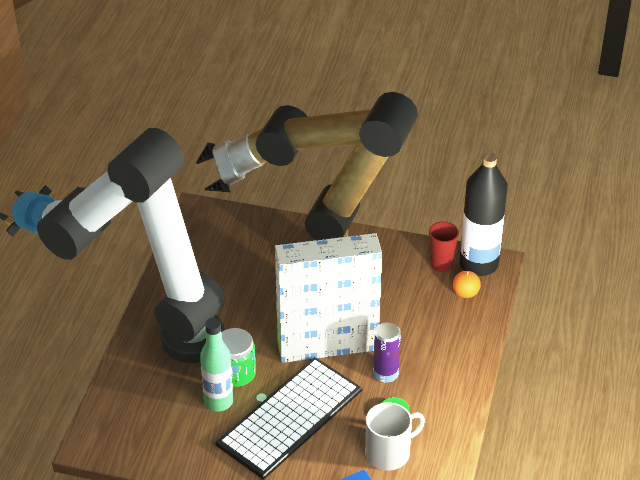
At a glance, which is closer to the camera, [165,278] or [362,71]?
[165,278]

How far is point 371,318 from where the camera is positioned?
3133 millimetres

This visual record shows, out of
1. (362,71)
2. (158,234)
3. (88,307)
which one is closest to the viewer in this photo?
(158,234)

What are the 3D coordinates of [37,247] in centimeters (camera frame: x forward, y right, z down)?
(437.3, -81.5, 2.2)

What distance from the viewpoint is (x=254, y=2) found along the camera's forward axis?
5.246m

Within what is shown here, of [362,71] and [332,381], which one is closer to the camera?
[332,381]

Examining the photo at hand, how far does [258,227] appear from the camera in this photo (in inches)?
136.93

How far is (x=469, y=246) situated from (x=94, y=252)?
4.682 feet

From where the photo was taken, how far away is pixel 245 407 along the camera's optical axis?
3.095 m

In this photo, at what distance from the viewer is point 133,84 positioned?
4917 millimetres

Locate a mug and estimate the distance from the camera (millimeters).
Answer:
(389, 435), 3037 millimeters

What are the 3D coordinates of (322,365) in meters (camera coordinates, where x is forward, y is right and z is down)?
(3.154, 0.005, 0.261)

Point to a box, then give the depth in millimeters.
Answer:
(327, 296), 3065 millimeters

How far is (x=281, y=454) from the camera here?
2990 millimetres

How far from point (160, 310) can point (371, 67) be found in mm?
2055

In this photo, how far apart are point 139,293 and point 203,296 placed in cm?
26.1

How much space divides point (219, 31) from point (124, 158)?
2.315 meters

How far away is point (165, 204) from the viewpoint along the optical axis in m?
2.956

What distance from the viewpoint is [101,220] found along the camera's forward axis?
9.825 feet
